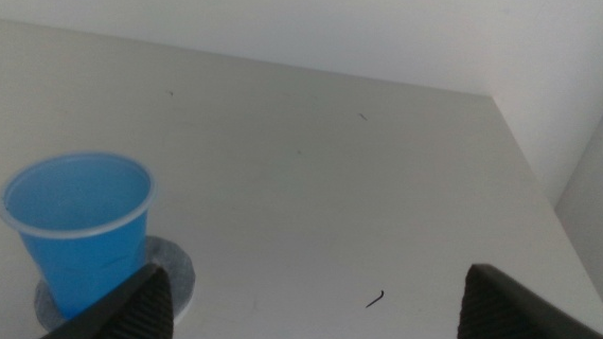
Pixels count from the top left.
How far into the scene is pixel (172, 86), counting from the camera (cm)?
53.5 centimeters.

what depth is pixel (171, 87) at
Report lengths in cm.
53.2 centimeters.

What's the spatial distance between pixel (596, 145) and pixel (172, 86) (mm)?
561 millimeters.

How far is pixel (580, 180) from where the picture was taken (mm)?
684 millimeters.

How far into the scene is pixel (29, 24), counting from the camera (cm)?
61.9 centimeters.

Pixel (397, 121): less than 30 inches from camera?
Yes.

